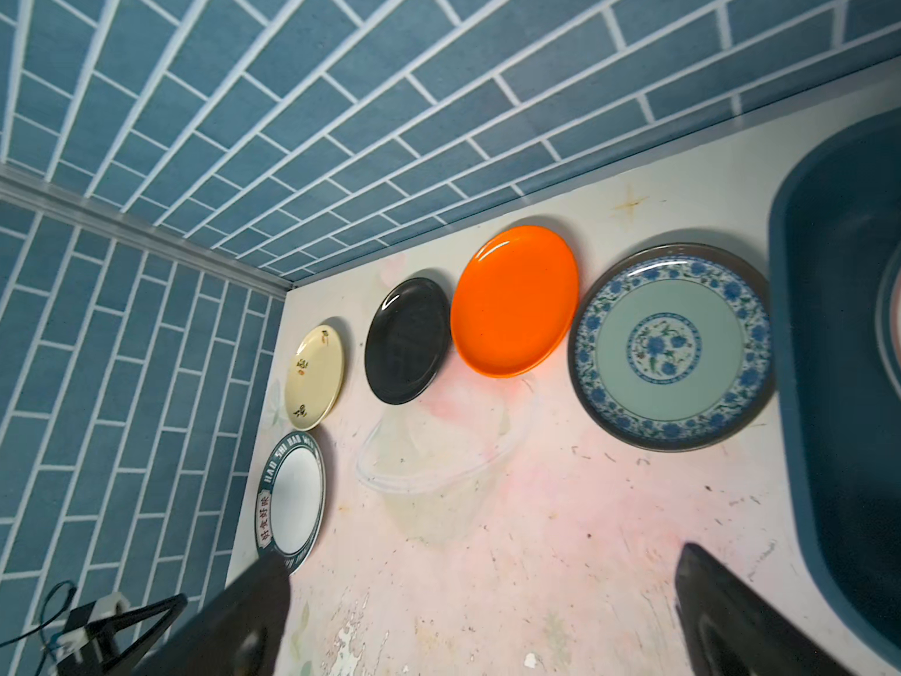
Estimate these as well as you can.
Which way is the black plate seen at (409,330), left or right of the gripper jaws? Left
With respect to the TCP, which is closer, the orange plate seen at (514,305) or the blue-patterned plate seen at (670,347)? The blue-patterned plate
What is the remaining forward travel for the fingers to reach the black plate seen at (409,330)? A rough figure will do. ~39 centimetres
